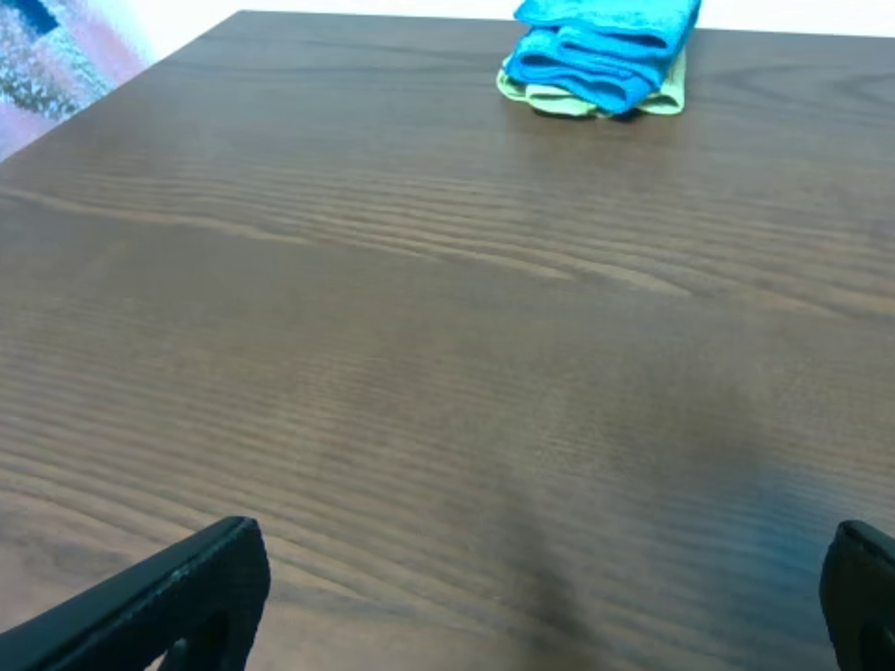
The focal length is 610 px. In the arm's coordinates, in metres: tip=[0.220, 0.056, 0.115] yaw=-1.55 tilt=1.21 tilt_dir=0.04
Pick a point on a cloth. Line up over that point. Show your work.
Cloth: pixel (601, 47)
Where the gripper would land: below the image
Error right in the image ≈ 0.037 m
Error up in the image ≈ 0.385 m
Image right, in the arm's axes = (cos(yaw), sin(yaw)) = (cos(-1.55), sin(-1.55)) = (0.021, -1.000)
Image up, in the arm's axes = (-sin(yaw), cos(yaw)) = (1.000, 0.021)
Move = error right * image right + error up * image up = 0.037 * (0.021, -1.000) + 0.385 * (1.000, 0.021) = (0.386, -0.029) m
Goal = tip + move = (0.220, 0.056) + (0.386, -0.029) = (0.606, 0.027) m
Length of the move = sqrt(0.386^2 + (-0.029)^2) = 0.387 m
Already lined up (within 0.02 m)? 0.387 >= 0.02, so no
